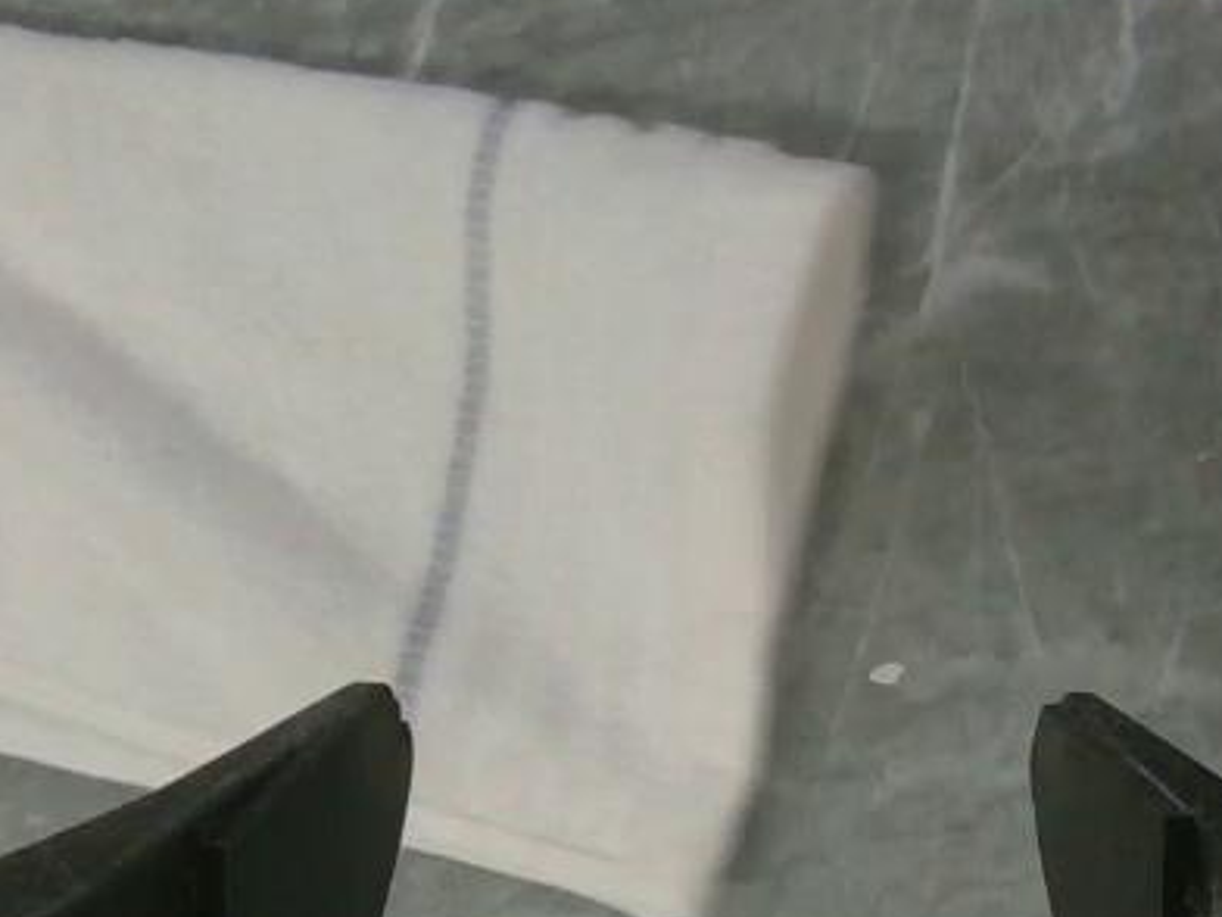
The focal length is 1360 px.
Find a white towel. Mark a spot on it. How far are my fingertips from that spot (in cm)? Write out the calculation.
Where the fingertips would meet: at (717, 725), depth: about 14.9 cm
White towel: at (51, 391), depth: about 29.5 cm
Ahead = object depth - fingertip depth = 29.5 - 14.9 = 14.6 cm
Right of the fingertips: about -15.2 cm
Down from the fingertips: about -5.4 cm
Distance = sqrt(ahead^2 + right^2 + down^2) = sqrt(14.6^2 + (-15.2)^2 + (-5.4)^2) = 21.8 cm
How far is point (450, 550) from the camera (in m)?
0.27
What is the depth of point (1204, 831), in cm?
9.7
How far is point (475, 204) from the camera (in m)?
0.28
